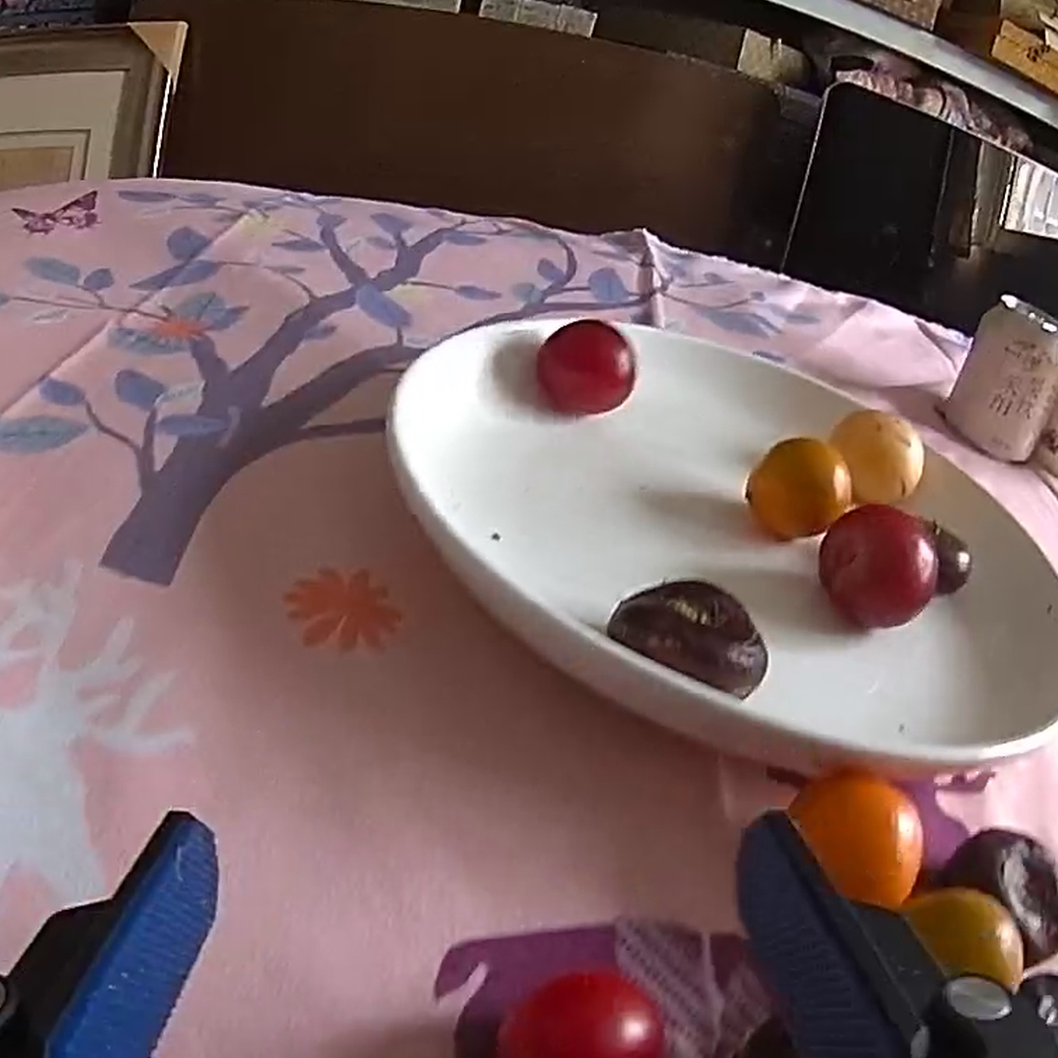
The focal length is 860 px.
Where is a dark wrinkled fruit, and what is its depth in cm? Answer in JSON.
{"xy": [692, 629], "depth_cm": 21.2}
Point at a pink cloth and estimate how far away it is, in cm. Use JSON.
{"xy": [48, 548], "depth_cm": 23.3}
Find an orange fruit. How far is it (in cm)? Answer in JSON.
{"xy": [854, 819], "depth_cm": 17.3}
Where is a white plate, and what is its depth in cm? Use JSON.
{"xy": [552, 516], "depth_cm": 28.6}
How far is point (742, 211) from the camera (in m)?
1.090
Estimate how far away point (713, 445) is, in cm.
35.3
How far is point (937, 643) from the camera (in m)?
0.274
